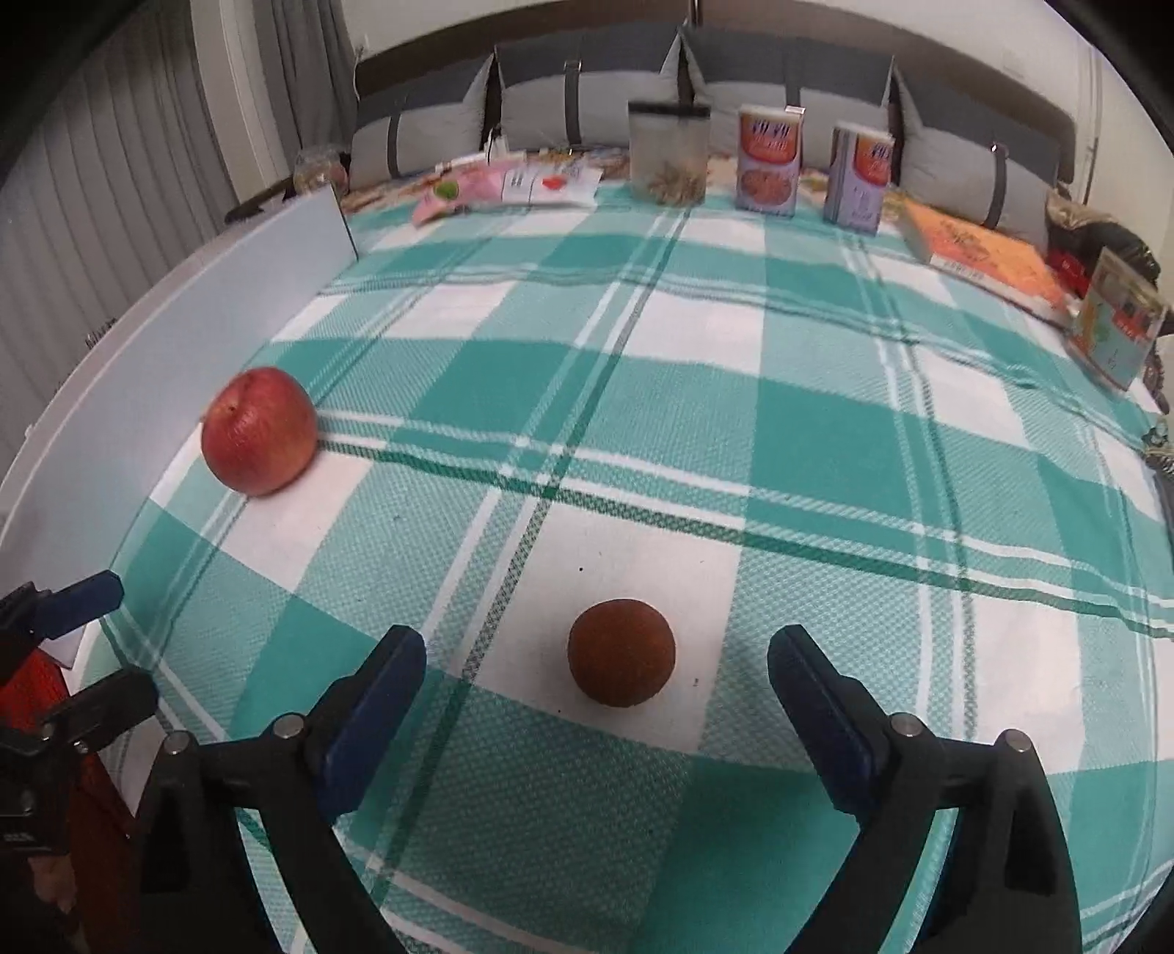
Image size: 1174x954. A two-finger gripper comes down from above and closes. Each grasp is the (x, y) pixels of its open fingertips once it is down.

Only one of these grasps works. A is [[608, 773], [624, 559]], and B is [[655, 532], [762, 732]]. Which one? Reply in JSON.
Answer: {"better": "A", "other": "misses"}

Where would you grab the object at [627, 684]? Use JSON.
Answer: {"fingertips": [[539, 665], [706, 652]]}

